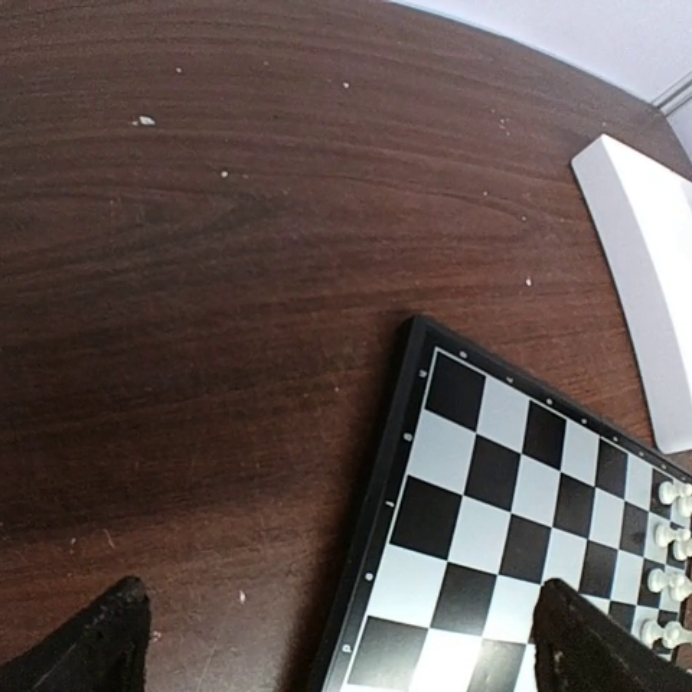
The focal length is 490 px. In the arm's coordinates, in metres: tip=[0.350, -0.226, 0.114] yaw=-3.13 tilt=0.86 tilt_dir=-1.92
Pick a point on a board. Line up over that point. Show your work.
Board: at (503, 489)
Where the gripper would land: (243, 573)
Offset right in the picture ≈ 0.122 m
Offset up in the picture ≈ 0.038 m
Picture right, in the arm's axes = (cos(yaw), sin(yaw)) = (cos(-3.13), sin(-3.13)) = (-1.000, -0.012)
Picture up, in the arm's axes = (-sin(yaw), cos(yaw)) = (0.012, -1.000)
Move = offset right × picture right + offset up × picture up = 0.122 × (-1.000, -0.012) + 0.038 × (0.012, -1.000) = (-0.122, -0.039) m
Goal = tip + move = (0.350, -0.226) + (-0.122, -0.039) = (0.228, -0.265) m
Length of the move = √((-0.122)² + (-0.039)²) = 0.128 m
Lined up already (within 0.02 m)? 0.128 ≥ 0.02, so no
